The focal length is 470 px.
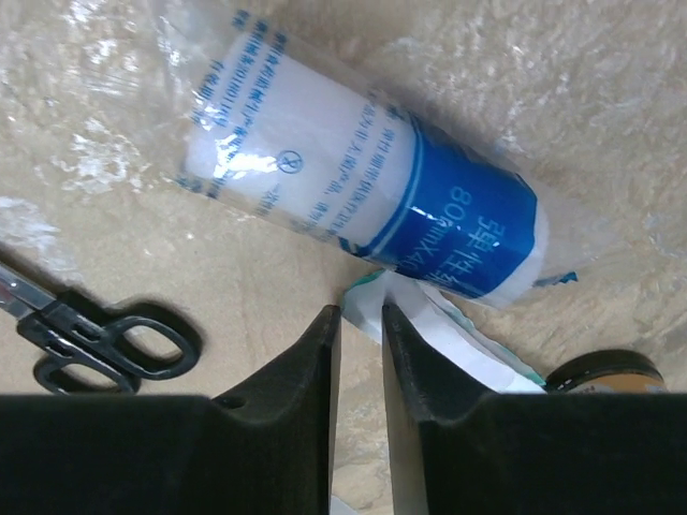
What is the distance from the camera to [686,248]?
13.8 centimetres

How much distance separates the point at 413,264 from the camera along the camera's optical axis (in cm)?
10.5

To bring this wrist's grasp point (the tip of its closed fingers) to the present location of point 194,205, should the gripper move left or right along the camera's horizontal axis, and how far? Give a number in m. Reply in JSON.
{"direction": "left", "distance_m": 0.046}

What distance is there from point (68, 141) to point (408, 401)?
0.104 meters

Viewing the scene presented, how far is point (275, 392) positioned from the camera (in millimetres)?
79

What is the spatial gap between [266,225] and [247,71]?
58 millimetres

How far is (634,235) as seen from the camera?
135mm

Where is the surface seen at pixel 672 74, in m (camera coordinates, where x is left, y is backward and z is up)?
(-0.078, -0.106, 0.043)

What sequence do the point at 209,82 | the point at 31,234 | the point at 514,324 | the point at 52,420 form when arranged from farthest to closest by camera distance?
the point at 514,324, the point at 31,234, the point at 209,82, the point at 52,420

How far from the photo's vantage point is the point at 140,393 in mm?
179

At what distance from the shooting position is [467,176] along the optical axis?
3.80 inches

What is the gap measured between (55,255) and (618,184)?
16.3 centimetres

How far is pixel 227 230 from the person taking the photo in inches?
5.30

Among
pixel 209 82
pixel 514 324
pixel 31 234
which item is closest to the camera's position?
pixel 209 82

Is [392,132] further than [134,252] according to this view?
No

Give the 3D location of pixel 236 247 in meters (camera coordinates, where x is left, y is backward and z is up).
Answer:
(0.031, -0.139, 0.003)

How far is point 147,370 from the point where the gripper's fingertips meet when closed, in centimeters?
8.0

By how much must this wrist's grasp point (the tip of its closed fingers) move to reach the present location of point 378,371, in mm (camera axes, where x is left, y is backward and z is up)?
(-8, -26, -25)

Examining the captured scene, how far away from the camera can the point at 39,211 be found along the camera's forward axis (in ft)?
0.430

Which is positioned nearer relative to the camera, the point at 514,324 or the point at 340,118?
the point at 340,118

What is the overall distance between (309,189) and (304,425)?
0.044 m

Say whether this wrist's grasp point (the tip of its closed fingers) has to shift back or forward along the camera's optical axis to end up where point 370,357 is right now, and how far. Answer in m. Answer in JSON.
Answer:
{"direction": "forward", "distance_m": 0.021}

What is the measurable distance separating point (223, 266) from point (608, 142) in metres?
0.112

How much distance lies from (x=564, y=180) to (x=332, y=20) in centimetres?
7.3

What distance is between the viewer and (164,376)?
16.8 cm

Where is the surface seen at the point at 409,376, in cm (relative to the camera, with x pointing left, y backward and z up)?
(-1.2, -8.7, -2.2)

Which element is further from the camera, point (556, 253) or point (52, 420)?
point (556, 253)
